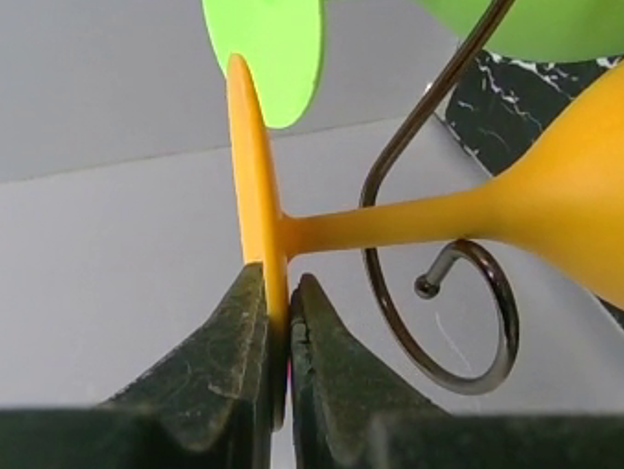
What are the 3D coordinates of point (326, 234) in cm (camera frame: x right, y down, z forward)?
(0.3, 0.0, 14.3)

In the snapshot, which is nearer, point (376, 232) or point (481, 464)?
point (481, 464)

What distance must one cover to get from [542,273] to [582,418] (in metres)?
0.601

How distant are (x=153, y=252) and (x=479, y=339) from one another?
0.257 metres

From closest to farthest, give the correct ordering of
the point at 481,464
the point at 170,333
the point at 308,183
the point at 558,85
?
the point at 481,464 < the point at 170,333 < the point at 558,85 < the point at 308,183

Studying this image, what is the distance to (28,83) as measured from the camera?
512mm

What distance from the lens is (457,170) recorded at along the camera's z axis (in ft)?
2.237

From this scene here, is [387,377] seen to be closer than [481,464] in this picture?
No

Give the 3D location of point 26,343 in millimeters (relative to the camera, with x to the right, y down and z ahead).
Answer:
(-189, 72, 477)

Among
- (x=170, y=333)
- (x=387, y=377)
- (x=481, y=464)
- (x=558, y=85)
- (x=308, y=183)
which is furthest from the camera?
(x=308, y=183)

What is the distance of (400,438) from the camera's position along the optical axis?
0.033 meters

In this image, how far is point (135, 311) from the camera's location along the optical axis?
1.673ft

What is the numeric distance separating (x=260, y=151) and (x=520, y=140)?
19.92 inches

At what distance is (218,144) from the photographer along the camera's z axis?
637 millimetres

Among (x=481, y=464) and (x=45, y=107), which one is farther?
(x=45, y=107)

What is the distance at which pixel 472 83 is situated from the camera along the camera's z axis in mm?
638

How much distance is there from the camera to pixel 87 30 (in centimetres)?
50.2

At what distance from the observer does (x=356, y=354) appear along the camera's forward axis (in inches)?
3.88

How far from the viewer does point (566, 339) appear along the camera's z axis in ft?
1.883

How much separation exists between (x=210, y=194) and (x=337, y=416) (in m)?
0.533

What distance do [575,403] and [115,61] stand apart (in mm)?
424

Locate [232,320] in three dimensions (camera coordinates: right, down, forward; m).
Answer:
(-0.012, 0.013, 0.111)

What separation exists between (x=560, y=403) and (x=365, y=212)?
0.444 meters
